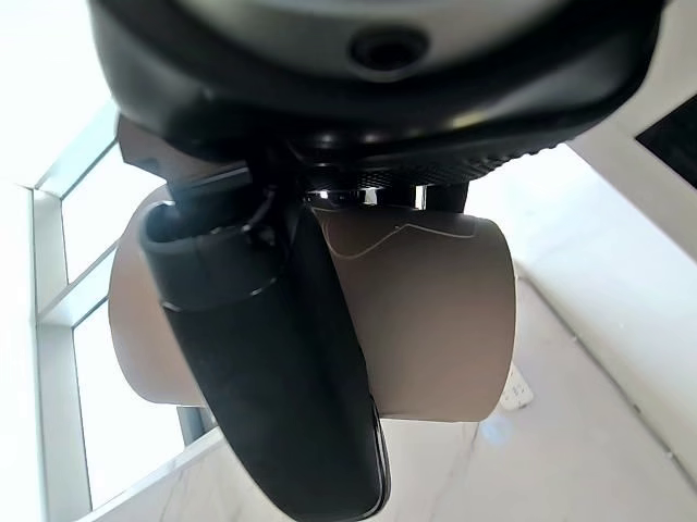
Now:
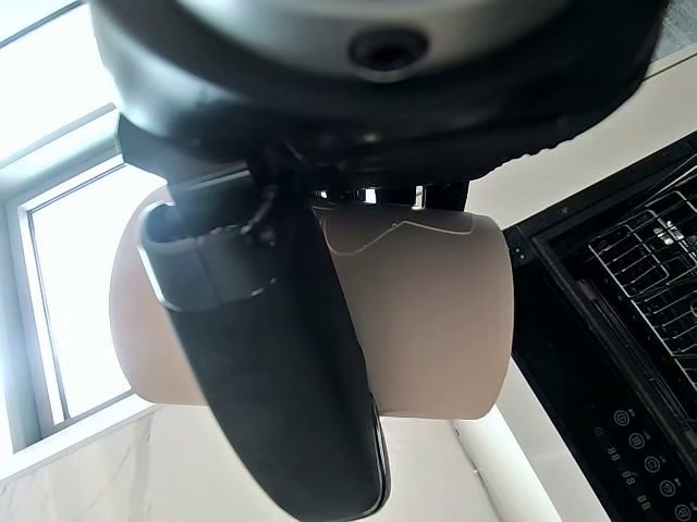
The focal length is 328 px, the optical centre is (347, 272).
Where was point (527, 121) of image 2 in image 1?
on the gripper
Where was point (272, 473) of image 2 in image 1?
on the gripper
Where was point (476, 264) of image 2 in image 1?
moved
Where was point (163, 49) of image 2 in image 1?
on the gripper
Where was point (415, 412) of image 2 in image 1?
moved
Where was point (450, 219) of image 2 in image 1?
on the gripper
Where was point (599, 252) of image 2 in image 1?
out of view
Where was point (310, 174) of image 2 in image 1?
on the gripper
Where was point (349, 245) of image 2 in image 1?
moved
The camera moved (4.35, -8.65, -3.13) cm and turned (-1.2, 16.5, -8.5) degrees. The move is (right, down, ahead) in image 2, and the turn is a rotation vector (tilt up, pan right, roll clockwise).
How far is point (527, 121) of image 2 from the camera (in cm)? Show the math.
In image 1: it moves with the camera, so can't triangulate
Estimated depth ~ 5.0 cm
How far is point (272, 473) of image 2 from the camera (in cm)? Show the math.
In image 1: it moves with the camera, so can't triangulate
Estimated depth ~ 6.9 cm
